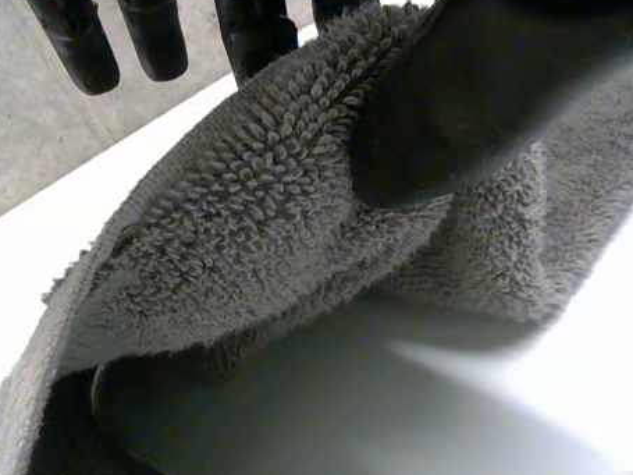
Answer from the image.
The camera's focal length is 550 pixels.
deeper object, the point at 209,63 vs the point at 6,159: the point at 209,63
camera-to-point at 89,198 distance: 22.2 in
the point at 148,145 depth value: 25.0 in
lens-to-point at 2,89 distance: 23.9 in
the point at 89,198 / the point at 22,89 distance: 6.8 in
